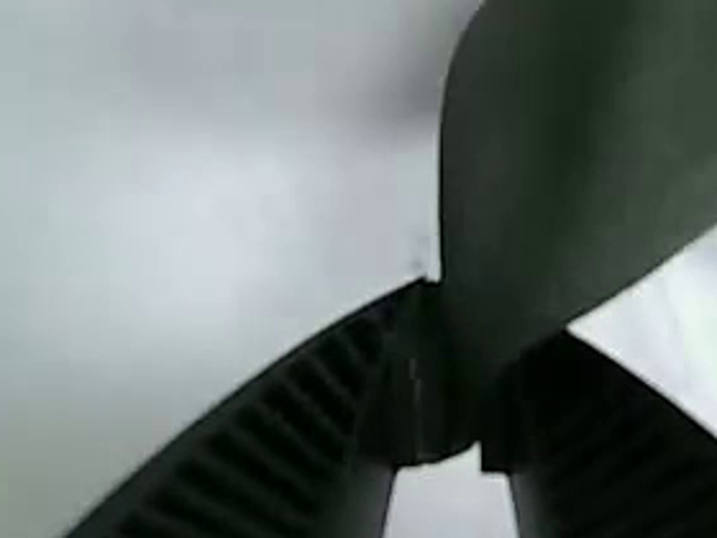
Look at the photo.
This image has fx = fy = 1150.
**Question:** Is it the point at x=11, y=157 or the point at x=405, y=367 that's farther from the camera?
**Answer:** point at x=11, y=157

**Question:** What depth would a depth sensor at the camera report for the point at x=139, y=498? Measure in m. A rough figure will do. Number only.
**Answer:** 0.10

**Question:** Could you figure out which of the point at x=267, y=172 and the point at x=702, y=467 is farther away?
**Answer:** point at x=267, y=172

**Question:** At what distance from the camera does the point at x=152, y=198 appear? Measure in m. A rough figure will do. Number only.
**Answer:** 0.19

**Question:** How far off is the point at x=382, y=193 from whoever took this picture? Measure in m. A rough figure will do. Number only.
**Answer:** 0.19

**Question:** how far is the point at x=702, y=467 from the point at x=382, y=193 in real life
Measure in m. A rough figure will do. Number only.
**Answer:** 0.09

